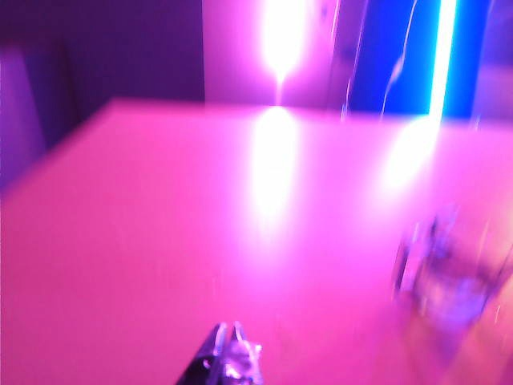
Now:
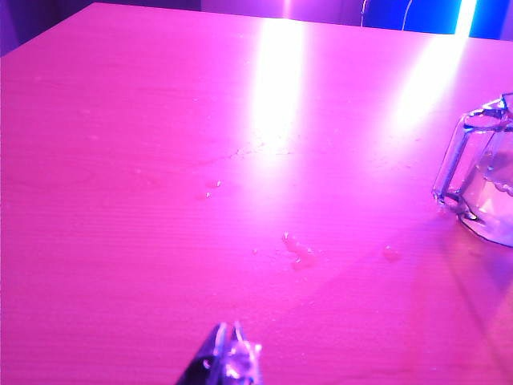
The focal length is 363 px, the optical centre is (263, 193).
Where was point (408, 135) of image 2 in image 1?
[379, 223]
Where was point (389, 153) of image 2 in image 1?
[363, 240]
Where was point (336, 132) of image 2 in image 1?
[320, 222]
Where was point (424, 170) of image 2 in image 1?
[391, 256]
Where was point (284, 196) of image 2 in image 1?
[278, 283]
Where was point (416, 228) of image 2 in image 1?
[381, 309]
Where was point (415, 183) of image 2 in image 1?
[383, 268]
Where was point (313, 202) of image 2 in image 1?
[300, 288]
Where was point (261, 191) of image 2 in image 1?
[259, 279]
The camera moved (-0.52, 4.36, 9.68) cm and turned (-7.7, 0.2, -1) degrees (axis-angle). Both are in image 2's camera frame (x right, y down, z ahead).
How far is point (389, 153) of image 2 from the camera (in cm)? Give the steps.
In image 1: (363, 240)
Lens distortion: small
Corrected for the turn = (363, 240) rotated by (7.7, -0.2, 1) degrees = (360, 193)
Shift in y = 193 − 153 = 40 px
Pixels from centre = 193 − 193 = 0 px
Depth = (focal length × move down − pixels from centre × move ahead) ÷ shift = (363 × 4.36 − 0 × 9.68) ÷ 40 = (1582.68 − 0) ÷ 40 = 1582.68 ÷ 40 = 39.6 cm
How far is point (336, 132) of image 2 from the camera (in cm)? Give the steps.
In image 1: (320, 222)
Lens distortion: small
Corrected for the turn = (320, 222) rotated by (7.7, -0.2, 1) degrees = (319, 174)
Shift in y = 174 − 132 = 42 px
Pixels from centre = 174 − 193 = -19 px
Depth = (focal length × move down − pixels from centre × move ahead) ÷ shift = (363 × 4.36 − (-19) × 9.68) ÷ 42 = (1582.68 − (-183.92)) ÷ 42 = 1766.6 ÷ 42 = 42.1 cm
